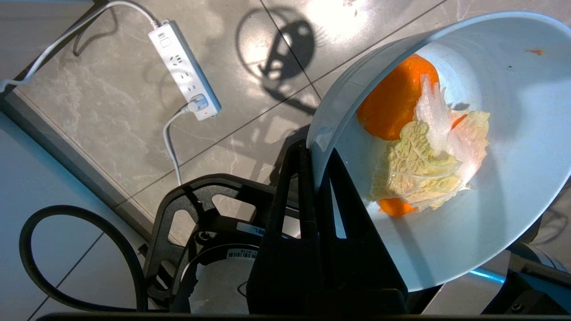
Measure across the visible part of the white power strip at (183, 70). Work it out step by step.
True span ≈ 6.0 cm
Edge pixels: (173, 77), (197, 63)
Span in the image = sqrt((197 - 173)^2 + (77 - 63)^2) = 28 px
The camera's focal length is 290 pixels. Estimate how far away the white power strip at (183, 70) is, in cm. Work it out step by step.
Depth = focal length * true span / span in the image = 290 * 6.0 / 28 = 62.1 cm
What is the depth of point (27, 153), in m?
0.665
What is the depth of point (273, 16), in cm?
59.8
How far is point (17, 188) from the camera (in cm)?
60.5
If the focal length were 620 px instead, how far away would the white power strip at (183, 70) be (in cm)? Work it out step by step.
Depth = focal length * true span / span in the image = 620 * 6.0 / 28 = 132.9 cm
